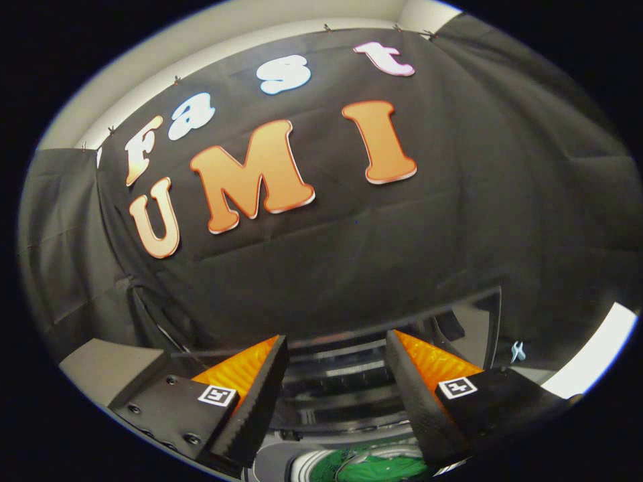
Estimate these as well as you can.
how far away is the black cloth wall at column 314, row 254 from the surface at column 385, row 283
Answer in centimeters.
It's about 26.1 centimetres.
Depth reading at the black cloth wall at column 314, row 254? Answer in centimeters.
71.6 centimetres, roughly.
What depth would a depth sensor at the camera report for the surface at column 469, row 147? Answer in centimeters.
56.5 centimetres, roughly.
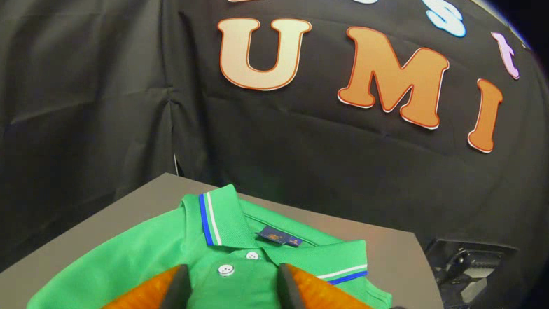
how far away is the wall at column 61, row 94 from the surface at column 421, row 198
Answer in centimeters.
It's about 137.7 centimetres.
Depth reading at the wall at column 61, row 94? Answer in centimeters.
47.6 centimetres, roughly.
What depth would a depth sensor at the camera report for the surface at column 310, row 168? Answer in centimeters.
88.8 centimetres, roughly.
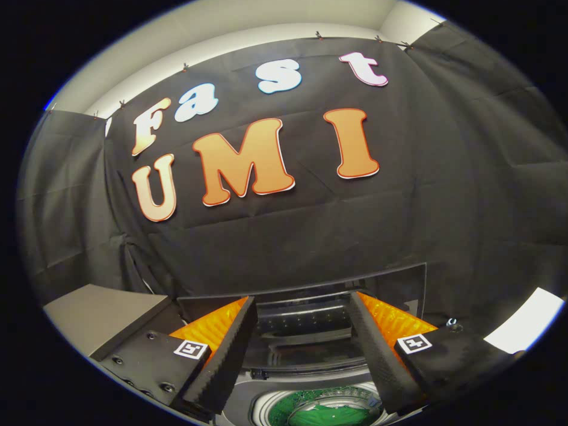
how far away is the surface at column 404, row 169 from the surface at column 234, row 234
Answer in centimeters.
It's about 77.4 centimetres.
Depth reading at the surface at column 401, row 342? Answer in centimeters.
5.7 centimetres, roughly.
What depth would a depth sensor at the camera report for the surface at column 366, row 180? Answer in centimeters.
70.8 centimetres, roughly.
